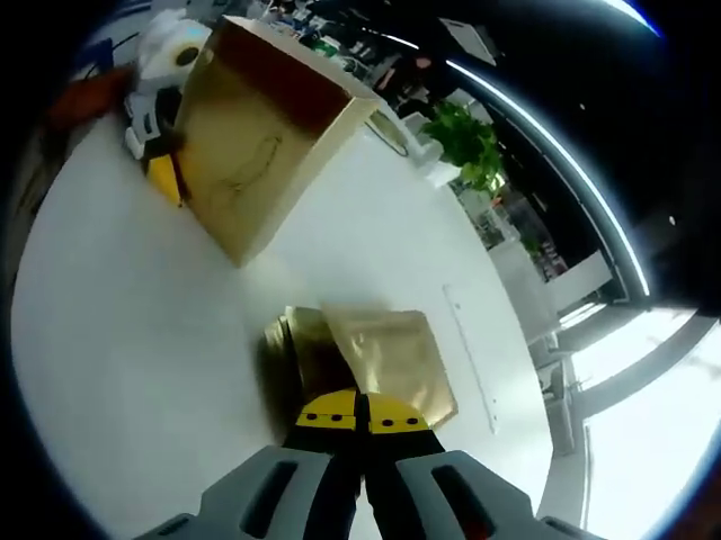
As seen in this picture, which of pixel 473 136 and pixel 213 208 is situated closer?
pixel 213 208

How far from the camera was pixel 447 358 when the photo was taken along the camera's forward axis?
0.323 metres

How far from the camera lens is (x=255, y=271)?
182mm

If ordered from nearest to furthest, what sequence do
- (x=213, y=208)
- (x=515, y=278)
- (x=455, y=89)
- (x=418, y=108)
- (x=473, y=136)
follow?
1. (x=213, y=208)
2. (x=473, y=136)
3. (x=515, y=278)
4. (x=418, y=108)
5. (x=455, y=89)

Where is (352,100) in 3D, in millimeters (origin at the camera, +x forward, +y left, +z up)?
(79, 8, 72)

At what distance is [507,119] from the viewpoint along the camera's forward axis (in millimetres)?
3706

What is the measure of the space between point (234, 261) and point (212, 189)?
6.1 cm

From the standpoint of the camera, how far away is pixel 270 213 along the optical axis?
0.129 m

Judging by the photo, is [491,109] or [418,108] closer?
[418,108]

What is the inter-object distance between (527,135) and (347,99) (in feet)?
18.126

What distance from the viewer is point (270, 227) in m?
0.155

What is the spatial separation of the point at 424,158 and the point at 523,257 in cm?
62.8

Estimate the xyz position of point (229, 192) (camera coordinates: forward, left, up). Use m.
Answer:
(0.128, 0.090, 0.054)

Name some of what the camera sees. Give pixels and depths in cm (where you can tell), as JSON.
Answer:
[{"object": "plant", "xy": [473, 141], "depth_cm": 62.1}, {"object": "darker packet", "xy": [295, 367]}, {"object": "box", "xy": [254, 135], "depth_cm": 9.8}, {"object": "gold mask packet", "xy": [394, 360]}]

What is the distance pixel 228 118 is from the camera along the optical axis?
9.5 centimetres

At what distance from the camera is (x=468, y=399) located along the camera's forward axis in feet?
1.020

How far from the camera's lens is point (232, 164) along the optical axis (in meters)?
0.114
